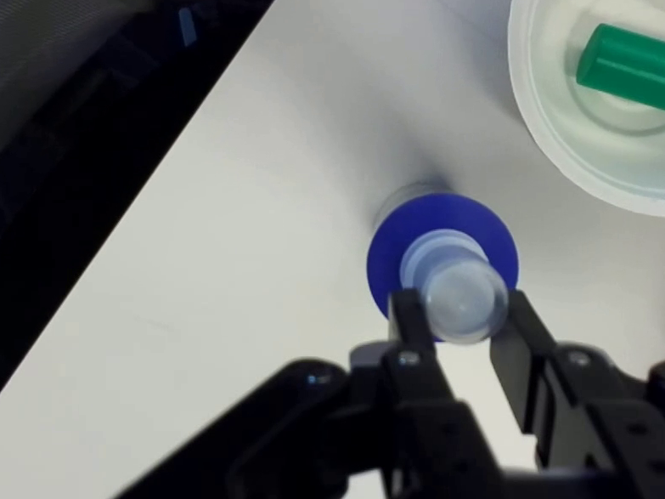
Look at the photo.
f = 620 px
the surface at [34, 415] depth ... 0.374 metres
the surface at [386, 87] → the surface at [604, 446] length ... 0.274 metres
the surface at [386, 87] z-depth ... 0.340 metres
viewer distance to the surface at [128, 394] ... 0.369 metres
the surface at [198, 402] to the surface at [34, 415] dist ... 0.100 metres
